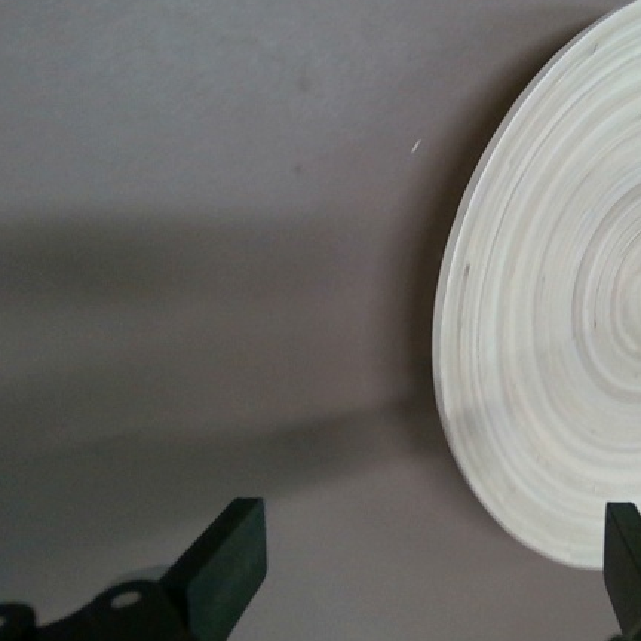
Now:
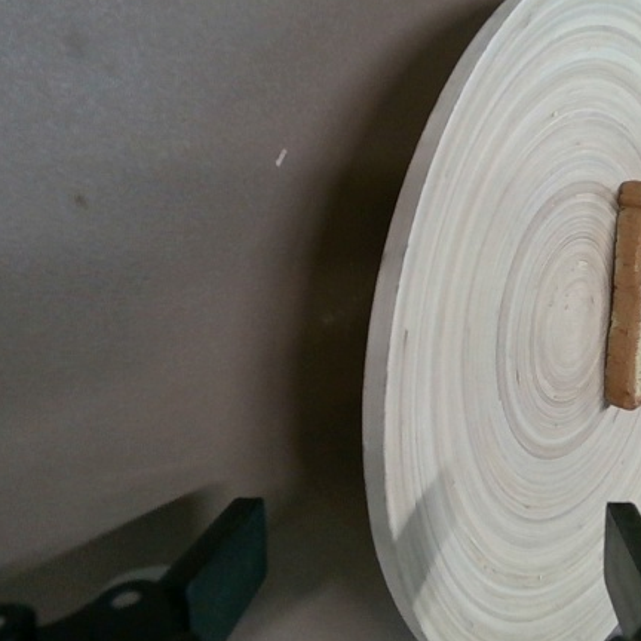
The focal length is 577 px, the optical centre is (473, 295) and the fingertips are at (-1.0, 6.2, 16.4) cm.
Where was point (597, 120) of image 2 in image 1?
out of view
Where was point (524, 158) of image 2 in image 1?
[609, 149]
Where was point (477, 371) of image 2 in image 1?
[550, 311]
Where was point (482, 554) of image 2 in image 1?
[538, 450]
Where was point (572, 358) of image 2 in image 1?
out of view
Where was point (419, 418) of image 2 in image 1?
[482, 328]
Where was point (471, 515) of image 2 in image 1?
[531, 417]
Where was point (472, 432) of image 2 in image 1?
[541, 356]
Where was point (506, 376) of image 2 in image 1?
[582, 321]
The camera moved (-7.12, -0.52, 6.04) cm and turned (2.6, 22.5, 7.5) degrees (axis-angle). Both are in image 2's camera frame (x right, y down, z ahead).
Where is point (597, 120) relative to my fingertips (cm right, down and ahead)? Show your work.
In image 1: out of view, so can't triangulate
Depth ≈ 25.1 cm
Right of the camera = (x − centre x) × depth ÷ focal length = (597 − 473) × 25.1 ÷ 577 = 5.4 cm
Down from the camera = (y − centre y) × depth ÷ focal length = (120 − 295) × 25.1 ÷ 577 = -7.6 cm
Offset = (right, down, depth) − fingertips = (5.4, -7.6, 25.1) − (-1.0, 6.2, 16.4) = (6.4, -13.8, 8.7) cm
Would the fingertips close on that exact spot? no
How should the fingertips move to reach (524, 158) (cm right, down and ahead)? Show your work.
In image 1: (609, 149)
Lens distortion: small
Corrected for the turn = (609, 149) rotated by (-2.6, -22.5, -7.5) degrees = (361, 177)
Disparity in x = 361 − 524 = -163 px
Pixels from centre = 361 − 473 = -112 px
Depth = (focal length × move right − pixels from centre × move ahead) ÷ disparity = (577 × (-7.12) − (-112) × 6.04) ÷ (-163) = (-4108.24 − (-676.48)) ÷ (-163) = -3431.76 ÷ (-163) = 21.1 cm
Right of the camera = (x − centre x) × depth ÷ focal length = (524 − 473) × 21.1 ÷ 577 = 1.9 cm
Down from the camera = (y − centre y) × depth ÷ focal length = (158 − 295) × 21.1 ÷ 577 = -5.0 cm
Offset = (right, down, depth) − fingertips = (1.9, -5.0, 21.1) − (-1.0, 6.2, 16.4) = (2.9, -11.2, 4.7) cm
Would the fingertips close on that exact spot? no
